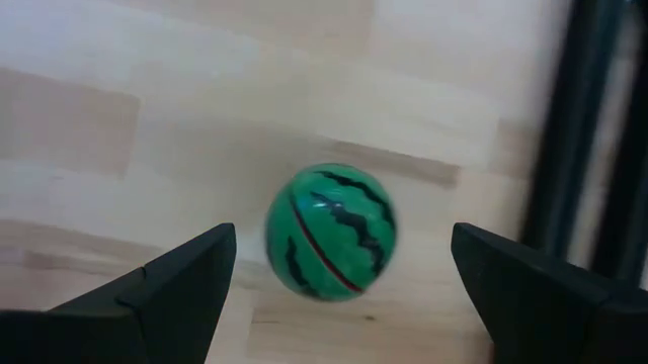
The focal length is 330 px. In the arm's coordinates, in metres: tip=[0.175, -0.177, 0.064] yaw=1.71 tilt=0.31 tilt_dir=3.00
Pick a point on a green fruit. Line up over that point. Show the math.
Green fruit: pixel (331, 220)
Where the gripper would land: (346, 225)
Gap right in the picture ≈ -0.006 m
Gap up in the picture ≈ 0.002 m
Picture right, in the arm's axes = (cos(yaw), sin(yaw)) = (cos(1.71), sin(1.71)) = (-0.139, 0.990)
Picture up, in the arm's axes = (-sin(yaw), cos(yaw)) = (-0.990, -0.139)
Move = gap right · picture right + gap up · picture up = -0.006 · (-0.139, 0.990) + 0.002 · (-0.990, -0.139) = (-0.001, -0.006) m
Target = tip + move = (0.175, -0.177) + (-0.001, -0.006) = (0.174, -0.183) m
Length of the move = √((-0.001)² + (-0.006)²) = 0.006 m
Lined up to begin with (within 0.02 m)? 0.006 < 0.02, so yes
